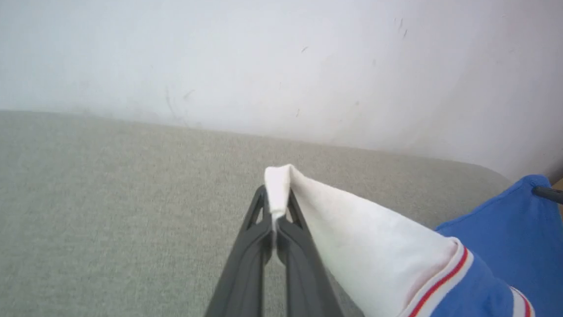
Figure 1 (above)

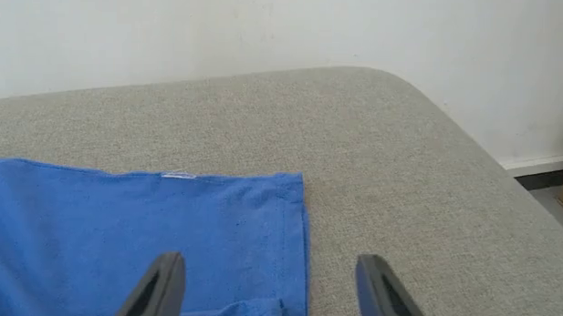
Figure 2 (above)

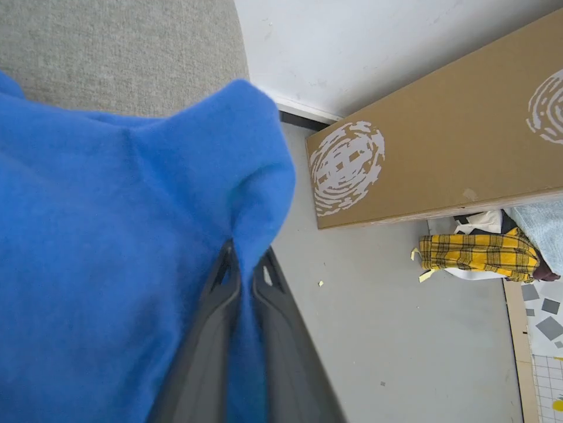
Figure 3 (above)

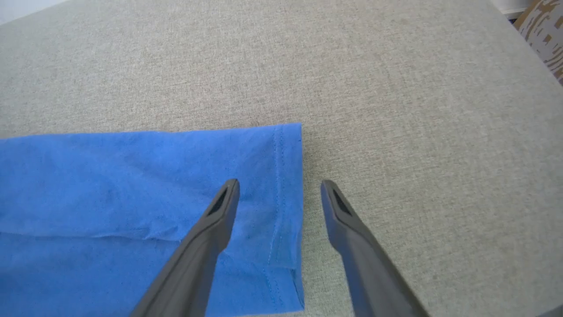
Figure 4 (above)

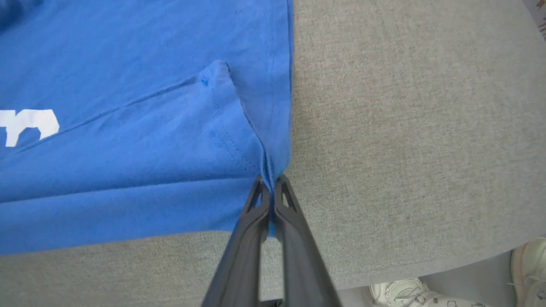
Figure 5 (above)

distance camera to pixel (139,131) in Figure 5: 15.4 cm
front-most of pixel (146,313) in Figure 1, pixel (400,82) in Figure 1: pixel (146,313) in Figure 1
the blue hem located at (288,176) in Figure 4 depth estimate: 13.5 cm
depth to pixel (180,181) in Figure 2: 31.3 cm
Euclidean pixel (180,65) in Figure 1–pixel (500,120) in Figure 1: 81.0 cm
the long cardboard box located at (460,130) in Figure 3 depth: 50.2 cm
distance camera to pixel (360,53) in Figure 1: 47.0 cm
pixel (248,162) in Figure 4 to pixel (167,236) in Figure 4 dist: 7.2 cm
